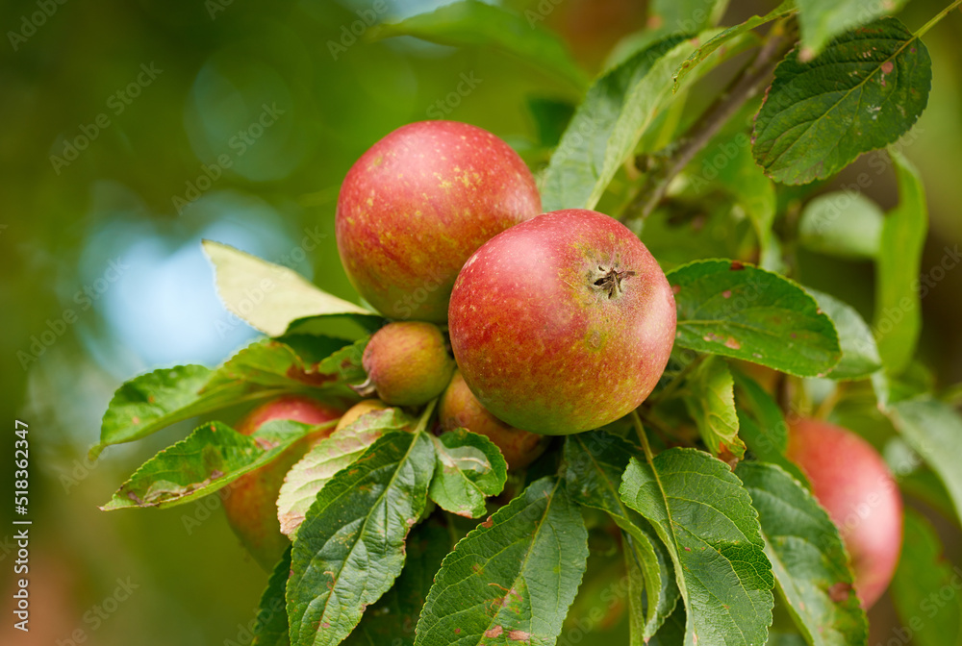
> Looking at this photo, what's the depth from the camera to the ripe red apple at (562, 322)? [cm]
About 22.6cm
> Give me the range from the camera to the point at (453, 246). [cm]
About 25.7cm
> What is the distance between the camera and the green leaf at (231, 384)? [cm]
About 29.4cm
